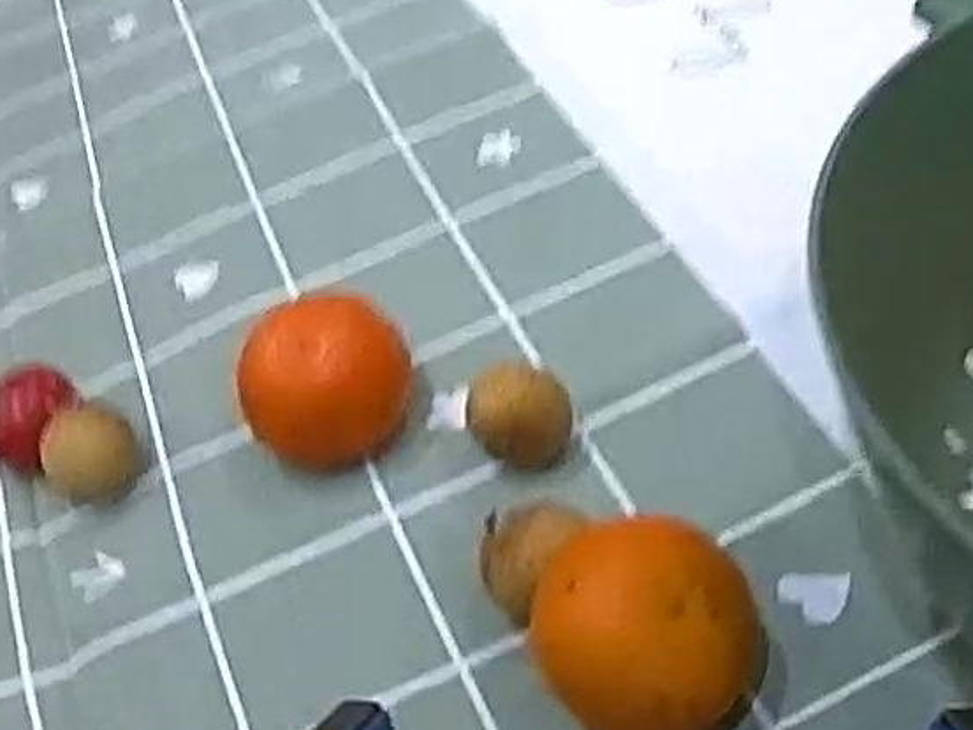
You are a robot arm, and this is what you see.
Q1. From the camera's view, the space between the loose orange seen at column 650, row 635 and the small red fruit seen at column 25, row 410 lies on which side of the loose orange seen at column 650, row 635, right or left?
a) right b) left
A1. b

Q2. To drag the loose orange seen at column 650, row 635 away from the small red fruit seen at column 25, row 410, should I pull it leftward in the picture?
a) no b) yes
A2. a

